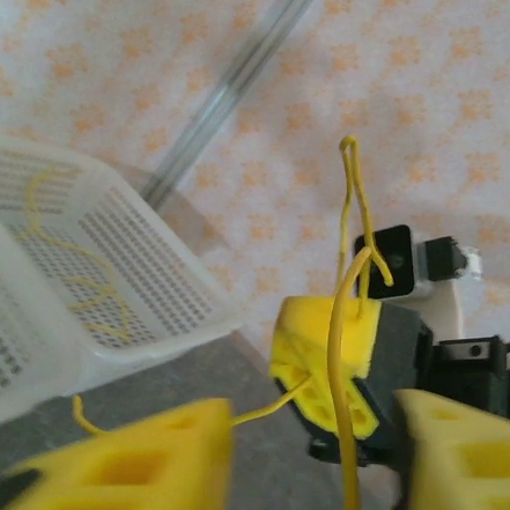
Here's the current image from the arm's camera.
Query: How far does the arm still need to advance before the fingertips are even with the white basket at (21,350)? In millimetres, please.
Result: Roughly 218 millimetres
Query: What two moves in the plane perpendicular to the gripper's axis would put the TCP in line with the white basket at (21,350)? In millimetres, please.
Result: Left 238 millimetres, down 162 millimetres
